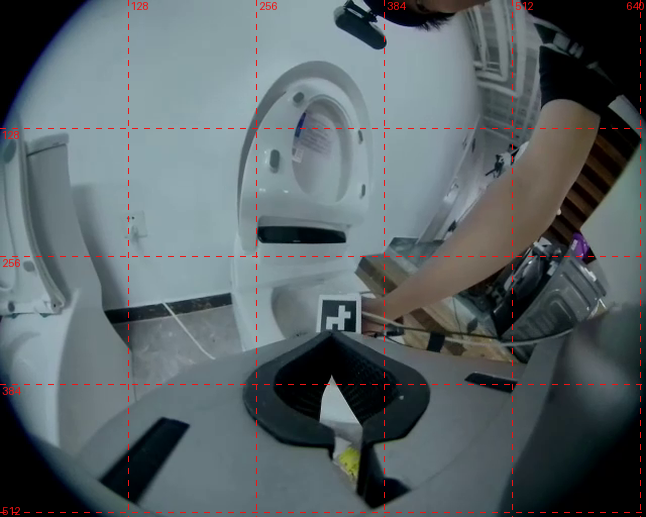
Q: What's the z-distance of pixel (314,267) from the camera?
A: 45.3 cm
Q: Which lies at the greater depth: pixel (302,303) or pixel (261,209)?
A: Pixel (302,303)
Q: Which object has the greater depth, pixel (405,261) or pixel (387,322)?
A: Pixel (405,261)
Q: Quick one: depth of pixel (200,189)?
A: 35.6 cm
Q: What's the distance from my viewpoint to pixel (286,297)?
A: 49.8 cm
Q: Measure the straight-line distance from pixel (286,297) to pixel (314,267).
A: 15.3 cm
